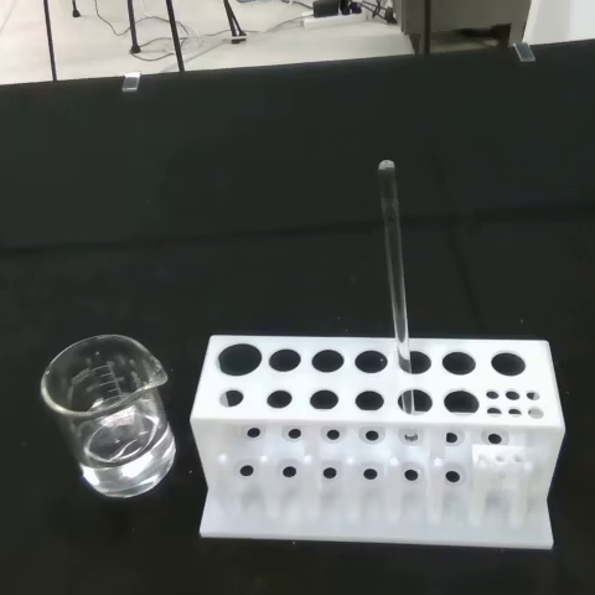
the white plastic test tube rack, width
About 5.2 inches.
Please, the length of the white plastic test tube rack?
8.9 inches or so.
I need the actual distance from the rod near (387, 174) to the white plastic test tube rack near (312, 453), not the on-screen one.
About 7.6 inches.
Estimate how far from the lens the rod near (387, 174) is.
Estimated at 14.8 inches.
